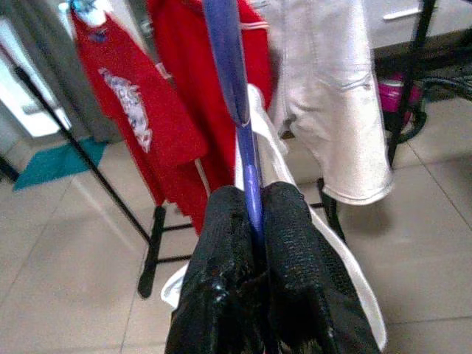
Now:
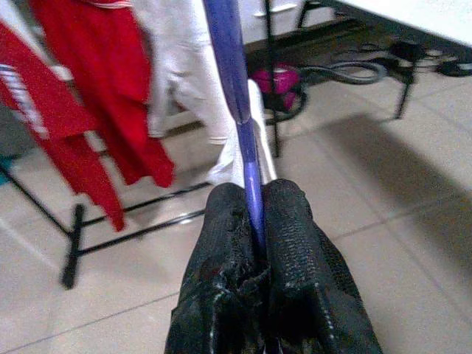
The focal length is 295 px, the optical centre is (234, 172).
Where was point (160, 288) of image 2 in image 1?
hidden
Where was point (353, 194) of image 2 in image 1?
out of view
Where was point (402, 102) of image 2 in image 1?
out of view
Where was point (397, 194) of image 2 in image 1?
out of view
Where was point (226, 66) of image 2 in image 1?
on the gripper
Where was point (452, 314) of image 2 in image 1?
out of view
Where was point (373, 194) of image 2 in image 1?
out of view
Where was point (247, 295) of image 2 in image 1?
on the gripper
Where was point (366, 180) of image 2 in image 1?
out of view
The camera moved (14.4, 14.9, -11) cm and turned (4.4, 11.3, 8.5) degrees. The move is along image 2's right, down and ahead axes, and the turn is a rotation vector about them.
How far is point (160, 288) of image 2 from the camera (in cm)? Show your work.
Same point in image 1: hidden, so can't triangulate
Depth by eye ≈ 88.7 cm
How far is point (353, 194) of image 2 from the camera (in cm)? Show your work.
Same point in image 1: out of view, so can't triangulate
Depth by eye ≈ 97.3 cm
